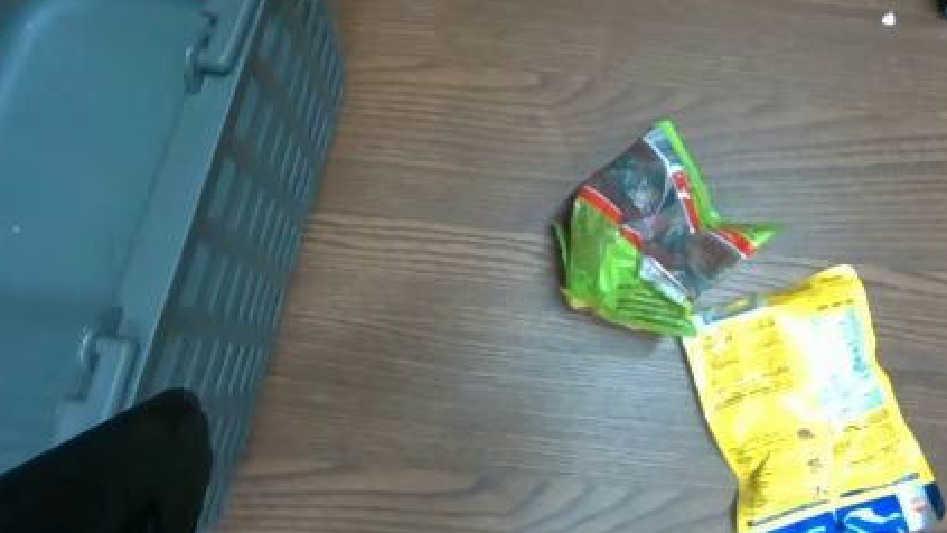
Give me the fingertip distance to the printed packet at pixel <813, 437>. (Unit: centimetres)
roughly 43.5 cm
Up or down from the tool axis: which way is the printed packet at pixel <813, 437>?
down
